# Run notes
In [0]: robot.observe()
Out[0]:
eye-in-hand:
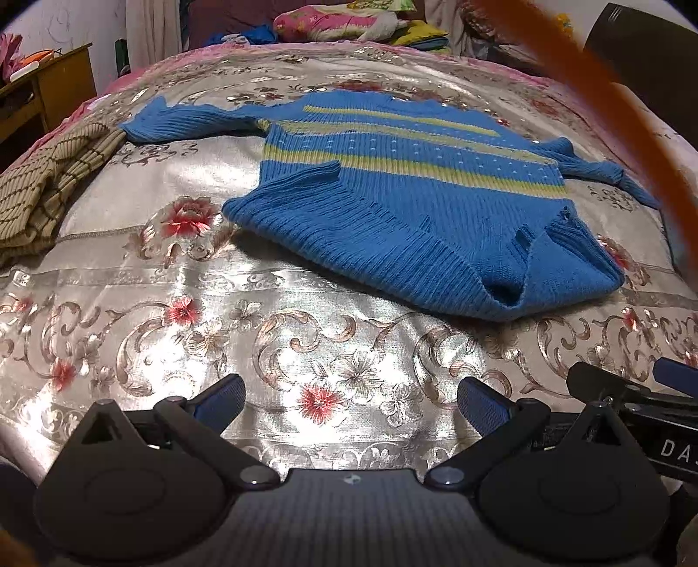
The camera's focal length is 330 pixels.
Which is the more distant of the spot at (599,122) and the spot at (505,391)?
The spot at (599,122)
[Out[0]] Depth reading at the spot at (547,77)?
1087 mm
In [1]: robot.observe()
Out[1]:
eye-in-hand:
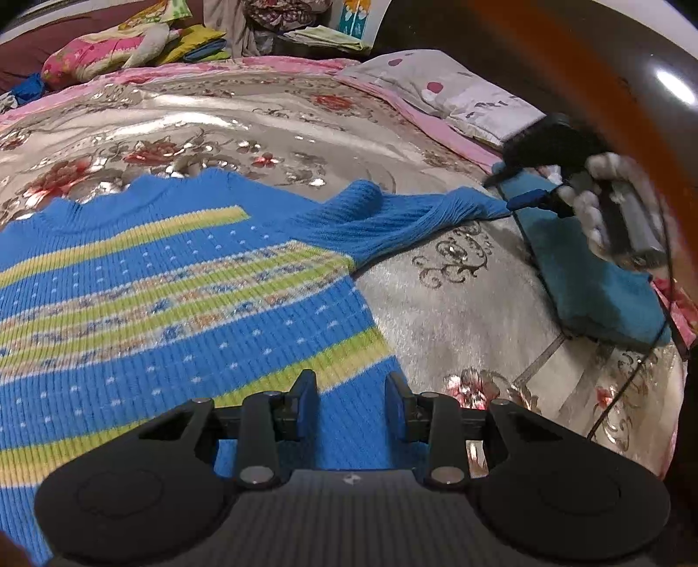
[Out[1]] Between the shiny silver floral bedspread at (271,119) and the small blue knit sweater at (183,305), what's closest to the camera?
The small blue knit sweater
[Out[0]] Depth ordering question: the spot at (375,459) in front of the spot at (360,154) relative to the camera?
Yes
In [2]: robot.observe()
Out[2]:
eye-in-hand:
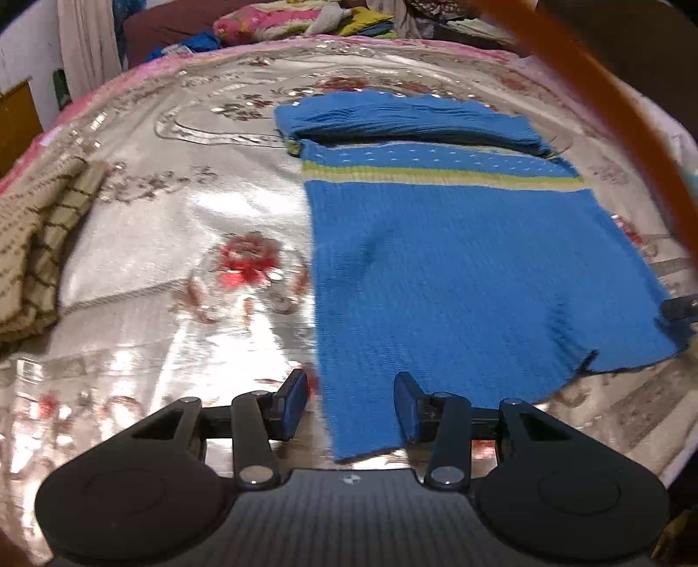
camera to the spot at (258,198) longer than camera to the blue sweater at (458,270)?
Yes
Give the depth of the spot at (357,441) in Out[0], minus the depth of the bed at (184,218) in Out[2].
-76 mm
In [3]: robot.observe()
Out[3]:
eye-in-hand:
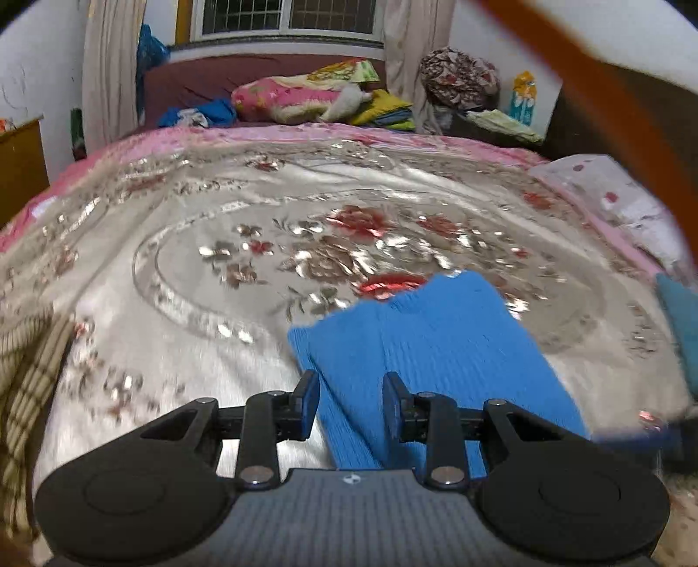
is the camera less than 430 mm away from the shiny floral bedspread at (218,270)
Yes
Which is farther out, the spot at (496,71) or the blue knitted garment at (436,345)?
The spot at (496,71)
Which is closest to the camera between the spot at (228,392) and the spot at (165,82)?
The spot at (228,392)
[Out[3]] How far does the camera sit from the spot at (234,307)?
296 mm
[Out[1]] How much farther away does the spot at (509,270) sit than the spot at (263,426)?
240 mm
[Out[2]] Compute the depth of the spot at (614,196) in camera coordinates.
319 mm
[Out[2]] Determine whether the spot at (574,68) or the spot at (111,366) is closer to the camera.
The spot at (111,366)
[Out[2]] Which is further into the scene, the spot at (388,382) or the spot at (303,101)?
The spot at (303,101)
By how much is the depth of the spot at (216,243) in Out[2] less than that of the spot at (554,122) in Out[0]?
383 mm
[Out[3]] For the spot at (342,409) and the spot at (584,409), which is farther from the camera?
The spot at (584,409)
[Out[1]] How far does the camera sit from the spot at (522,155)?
258 mm
